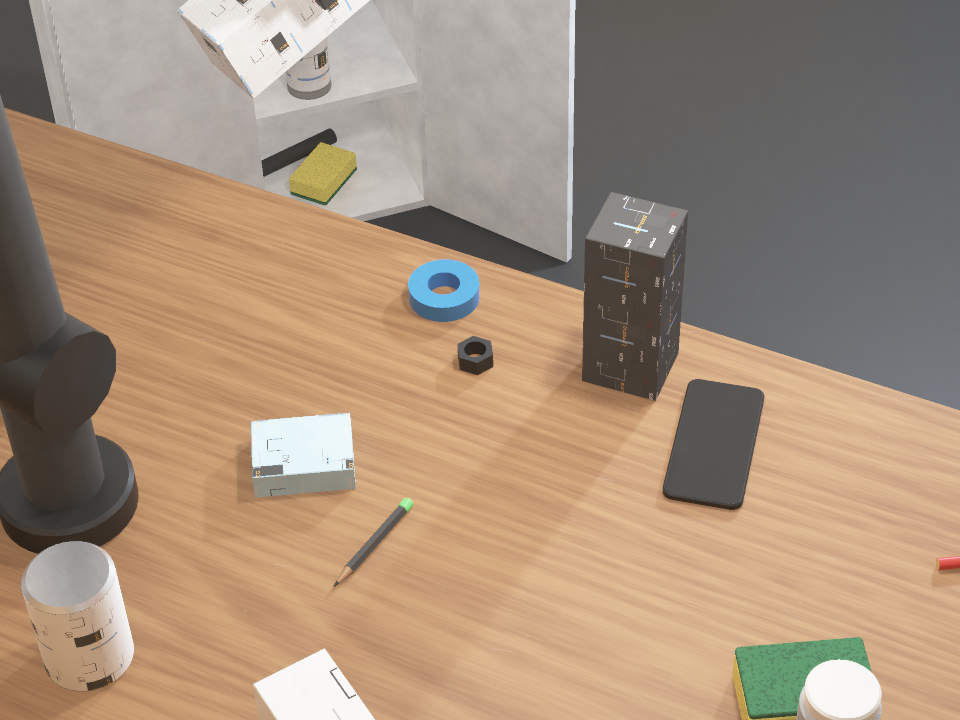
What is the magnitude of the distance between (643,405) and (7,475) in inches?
22.76

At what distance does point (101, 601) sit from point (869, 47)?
7.066 ft

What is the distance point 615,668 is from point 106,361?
48.9 cm

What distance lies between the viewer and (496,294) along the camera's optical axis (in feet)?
6.367

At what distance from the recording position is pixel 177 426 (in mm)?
1824

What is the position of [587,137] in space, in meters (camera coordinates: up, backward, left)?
(0.359, -3.185, -0.173)

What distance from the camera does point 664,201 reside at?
10.069 feet

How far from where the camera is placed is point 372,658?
1.632 metres

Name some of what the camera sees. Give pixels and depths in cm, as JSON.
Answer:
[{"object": "phone", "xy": [714, 444], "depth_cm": 178.2}]

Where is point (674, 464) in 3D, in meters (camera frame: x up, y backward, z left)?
(-0.093, -1.766, -0.174)

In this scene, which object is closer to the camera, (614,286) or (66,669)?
(66,669)

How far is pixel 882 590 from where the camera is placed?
167.1cm

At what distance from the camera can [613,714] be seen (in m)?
1.588

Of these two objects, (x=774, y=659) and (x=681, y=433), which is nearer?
(x=774, y=659)

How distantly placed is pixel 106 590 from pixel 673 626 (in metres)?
0.467

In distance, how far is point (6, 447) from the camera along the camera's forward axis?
181.0 cm

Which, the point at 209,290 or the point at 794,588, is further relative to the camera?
the point at 209,290

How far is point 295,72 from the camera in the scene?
9.347ft
